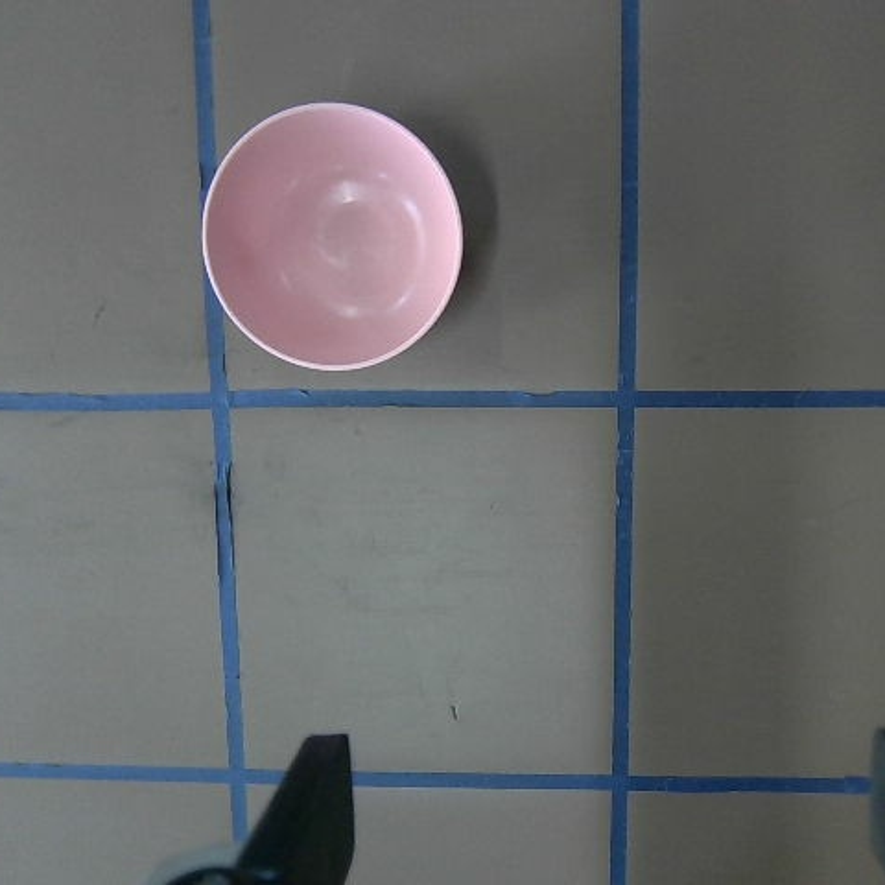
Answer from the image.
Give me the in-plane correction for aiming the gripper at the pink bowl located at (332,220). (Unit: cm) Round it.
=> left 13 cm, then up 15 cm
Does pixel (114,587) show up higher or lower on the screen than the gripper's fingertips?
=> higher
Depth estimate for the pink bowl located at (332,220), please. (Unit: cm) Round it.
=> approx. 48 cm
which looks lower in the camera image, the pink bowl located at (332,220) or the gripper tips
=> the gripper tips
